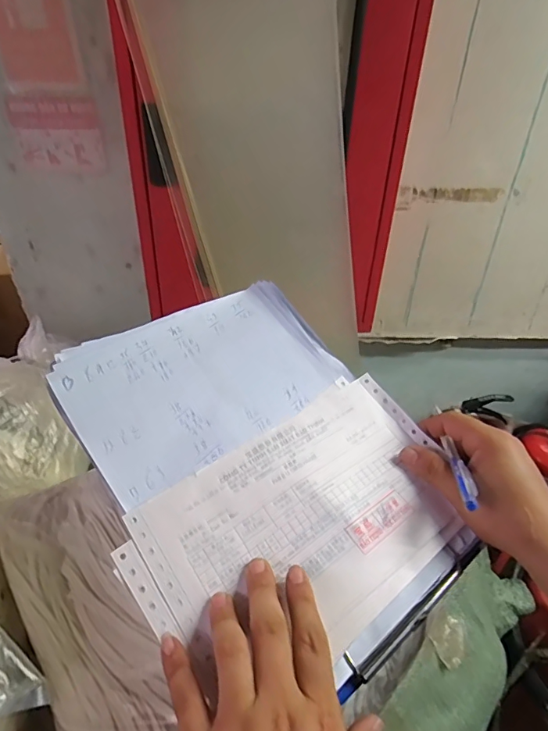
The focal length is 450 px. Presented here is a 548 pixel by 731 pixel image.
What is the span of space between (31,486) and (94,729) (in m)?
0.36

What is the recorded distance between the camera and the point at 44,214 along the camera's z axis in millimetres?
867

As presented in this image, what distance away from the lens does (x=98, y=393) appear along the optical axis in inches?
14.32

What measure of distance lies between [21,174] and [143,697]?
2.781 feet

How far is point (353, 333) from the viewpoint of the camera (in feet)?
2.25

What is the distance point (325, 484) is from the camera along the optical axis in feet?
1.14

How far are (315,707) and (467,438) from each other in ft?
0.69

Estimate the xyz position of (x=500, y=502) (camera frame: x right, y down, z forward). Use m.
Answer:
(0.160, 0.096, 0.316)

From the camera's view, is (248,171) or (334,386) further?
(248,171)

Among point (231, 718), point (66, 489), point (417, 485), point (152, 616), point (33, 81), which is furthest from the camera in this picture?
point (33, 81)

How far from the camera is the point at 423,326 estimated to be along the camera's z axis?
1.02m

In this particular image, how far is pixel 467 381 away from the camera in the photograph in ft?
3.96

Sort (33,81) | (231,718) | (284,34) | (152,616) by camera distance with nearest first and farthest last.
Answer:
(231,718) → (152,616) → (284,34) → (33,81)

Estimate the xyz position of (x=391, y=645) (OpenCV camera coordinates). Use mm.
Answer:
(78, 186, 300)

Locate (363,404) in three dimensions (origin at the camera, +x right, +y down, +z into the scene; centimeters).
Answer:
(8.1, 3.5, 40.5)

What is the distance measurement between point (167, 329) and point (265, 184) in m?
0.30

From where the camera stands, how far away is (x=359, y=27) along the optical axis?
0.55 metres

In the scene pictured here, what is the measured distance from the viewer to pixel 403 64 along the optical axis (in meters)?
0.56

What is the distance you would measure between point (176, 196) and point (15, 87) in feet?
1.24

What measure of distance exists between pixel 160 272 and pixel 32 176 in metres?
0.33

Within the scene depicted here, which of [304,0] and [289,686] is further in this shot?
[304,0]

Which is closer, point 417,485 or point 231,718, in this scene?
point 231,718

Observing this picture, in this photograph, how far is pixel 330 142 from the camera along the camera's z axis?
1.826 feet
